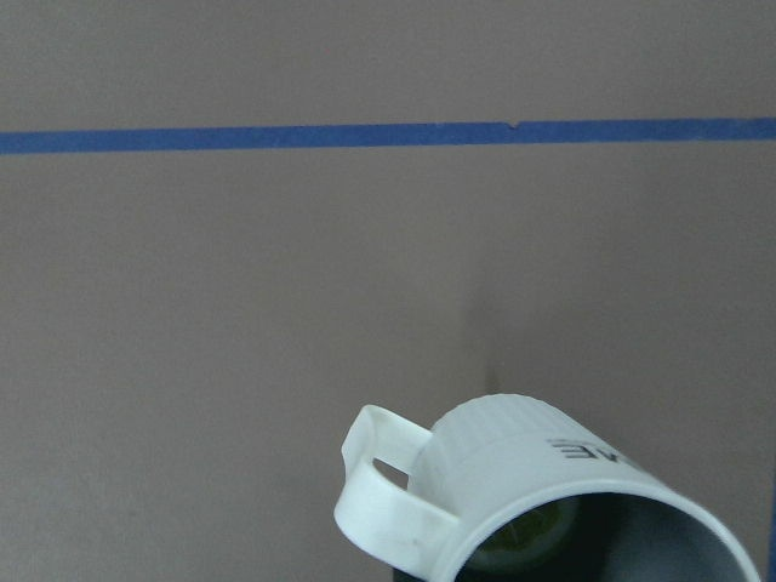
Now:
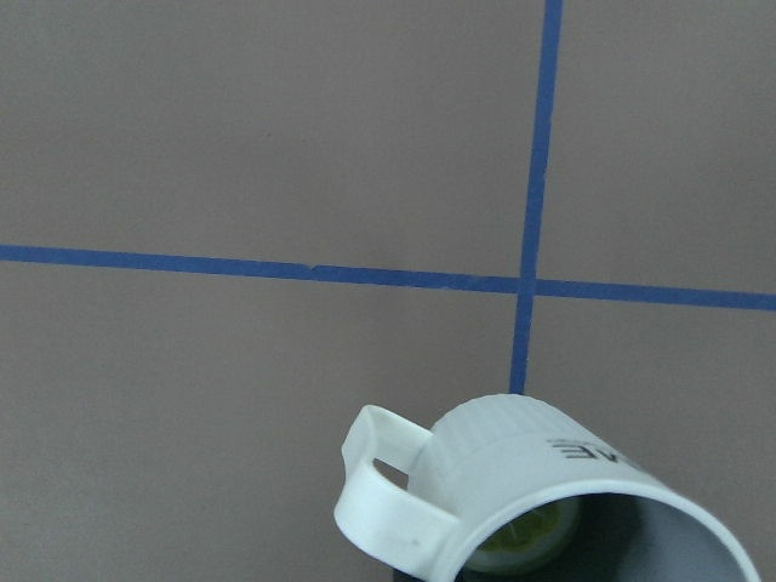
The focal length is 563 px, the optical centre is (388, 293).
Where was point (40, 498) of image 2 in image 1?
[138, 460]
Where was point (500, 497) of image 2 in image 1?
moved
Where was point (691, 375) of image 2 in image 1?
out of view
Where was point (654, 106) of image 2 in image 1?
out of view
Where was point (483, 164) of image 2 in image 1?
out of view
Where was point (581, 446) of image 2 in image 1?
moved
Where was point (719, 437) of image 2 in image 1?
out of view
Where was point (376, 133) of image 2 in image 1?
out of view
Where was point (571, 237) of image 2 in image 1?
out of view
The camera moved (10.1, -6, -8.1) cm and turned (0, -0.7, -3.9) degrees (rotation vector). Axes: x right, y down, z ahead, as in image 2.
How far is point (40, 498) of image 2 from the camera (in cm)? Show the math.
In image 1: (138, 460)
Lens distortion: small
With the camera's turn undone = (138, 460) rotated by (0, 0.7, 3.9) degrees = (135, 442)
Disparity in x = 135 - 40 = 95 px
Pixels from centre = 135 - 388 = -253 px
Depth = (focal length * move right - pixels from centre * move ahead) / disparity = (563 * 10.1 - (-253) * (-8.1)) / 95 = (5686.3 - 2049.3) / 95 = 3637 / 95 = 38.3 cm
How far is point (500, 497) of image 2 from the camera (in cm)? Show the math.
In image 1: it moved, so can't triangulate
Depth by eye ~ 14.7 cm
